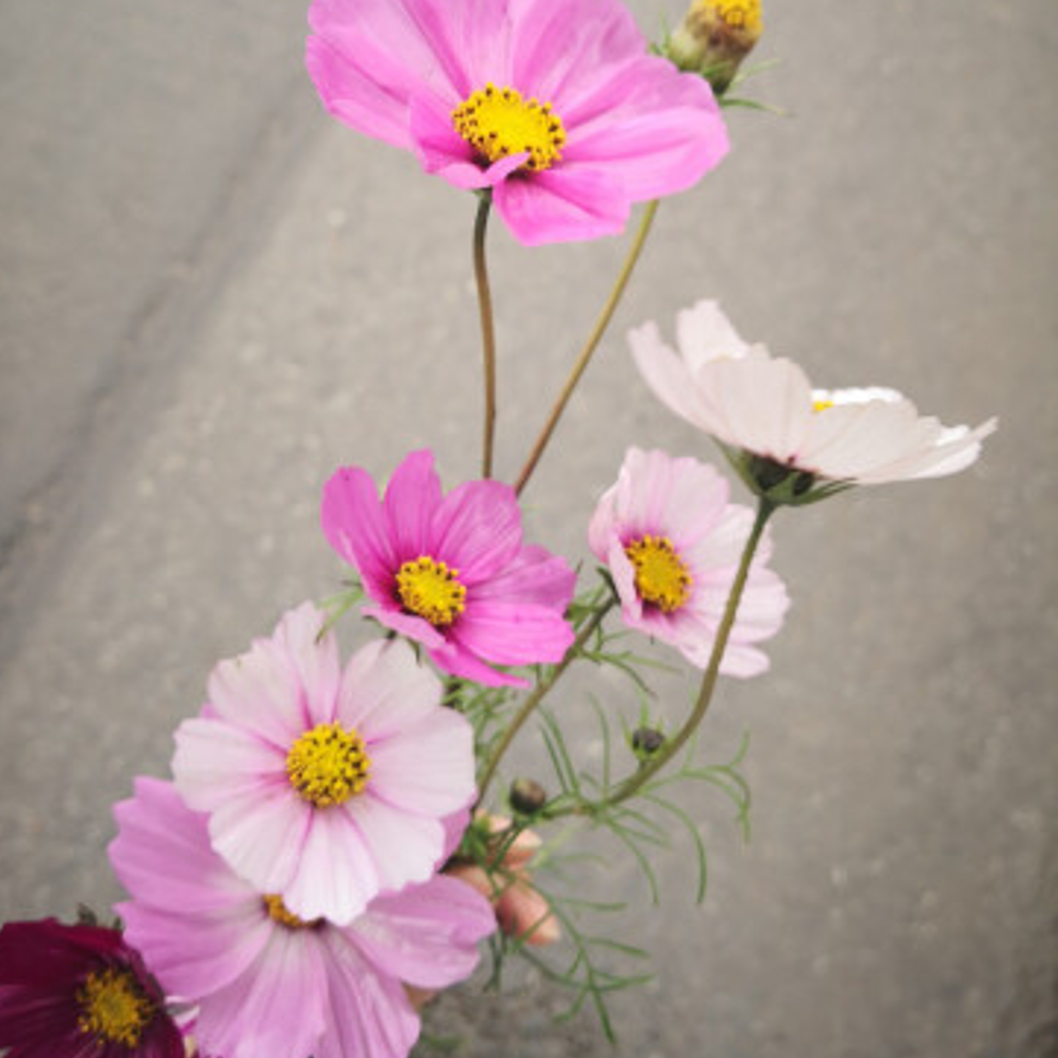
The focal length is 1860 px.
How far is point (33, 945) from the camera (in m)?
0.318
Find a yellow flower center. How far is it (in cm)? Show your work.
Position in the image: (511, 127)
Opposite edges: (455, 109), (561, 145)
Span in the image = √((561 - 455)² + (145 - 109)²) = 112 px
Real span ≈ 2.0 cm
Distance = focal length · real span / span in the image = 1860 · 2.0 / 112 = 33.2 cm
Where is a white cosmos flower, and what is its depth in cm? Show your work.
Position in the image: (795, 408)
Opposite edges: (631, 347), (965, 467)
Span in the image = √((965 - 631)² + (467 - 347)²) = 355 px
Real span ≈ 6.0 cm
Distance = focal length · real span / span in the image = 1860 · 6.0 / 355 = 31.4 cm
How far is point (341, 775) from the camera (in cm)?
31.7
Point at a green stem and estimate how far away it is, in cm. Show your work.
Position in the image: (704, 684)
Opposite edges: (596, 813), (775, 508)
Span in the image = √((775 - 596)² + (813 - 508)²) = 354 px
Real span ≈ 6.5 cm
Distance = focal length · real span / span in the image = 1860 · 6.5 / 354 = 34.2 cm
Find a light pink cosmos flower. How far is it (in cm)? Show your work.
Position in the image: (511, 89)
Opposite edges: (312, 4), (707, 171)
Span in the image = √((707 - 312)² + (171 - 4)²) = 429 px
Real span ≈ 7.6 cm
Distance = focal length · real span / span in the image = 1860 · 7.6 / 429 = 33.0 cm
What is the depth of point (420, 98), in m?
0.319
